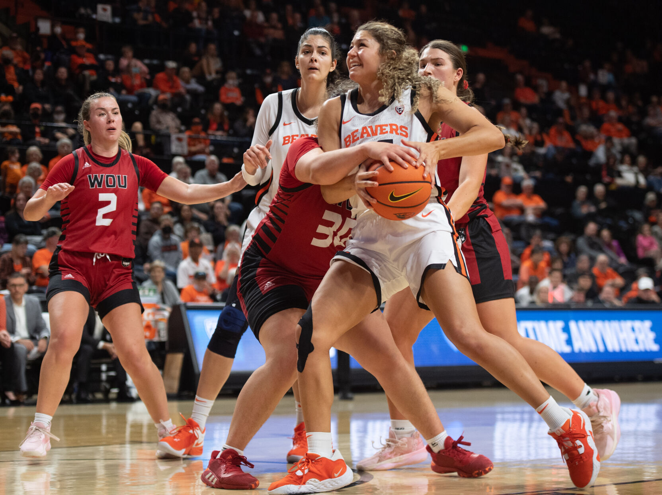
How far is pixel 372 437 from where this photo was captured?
500 centimetres

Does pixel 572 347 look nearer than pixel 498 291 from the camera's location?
No

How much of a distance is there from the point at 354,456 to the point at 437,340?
5085 millimetres

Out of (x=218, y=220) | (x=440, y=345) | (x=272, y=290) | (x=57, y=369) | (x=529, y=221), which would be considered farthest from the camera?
(x=529, y=221)

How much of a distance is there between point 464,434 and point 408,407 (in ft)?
6.31

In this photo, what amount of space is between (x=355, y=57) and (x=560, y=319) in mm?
7225

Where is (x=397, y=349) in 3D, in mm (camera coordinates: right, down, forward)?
(315, 480, 3467)

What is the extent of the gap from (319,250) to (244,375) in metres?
4.88

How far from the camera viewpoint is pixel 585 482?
3.12 m

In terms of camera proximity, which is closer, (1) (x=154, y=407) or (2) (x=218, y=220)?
(1) (x=154, y=407)

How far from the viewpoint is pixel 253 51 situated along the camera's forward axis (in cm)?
1573

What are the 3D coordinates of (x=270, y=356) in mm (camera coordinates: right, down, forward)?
(-266, 482, 3252)

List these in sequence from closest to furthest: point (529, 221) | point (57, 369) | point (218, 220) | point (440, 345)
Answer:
point (57, 369) < point (440, 345) < point (218, 220) < point (529, 221)

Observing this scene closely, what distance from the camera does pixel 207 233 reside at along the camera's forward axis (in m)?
11.3

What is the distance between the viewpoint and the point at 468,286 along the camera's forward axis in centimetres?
320

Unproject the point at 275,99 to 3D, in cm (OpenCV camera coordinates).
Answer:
(-33, -87, 434)

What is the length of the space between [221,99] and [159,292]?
6.30 meters

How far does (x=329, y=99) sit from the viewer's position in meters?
3.31

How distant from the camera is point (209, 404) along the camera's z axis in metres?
4.29

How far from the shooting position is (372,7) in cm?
1889

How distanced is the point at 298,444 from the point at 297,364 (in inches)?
44.6

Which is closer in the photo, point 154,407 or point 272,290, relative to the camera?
point 272,290

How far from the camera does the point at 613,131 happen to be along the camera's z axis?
59.3 ft
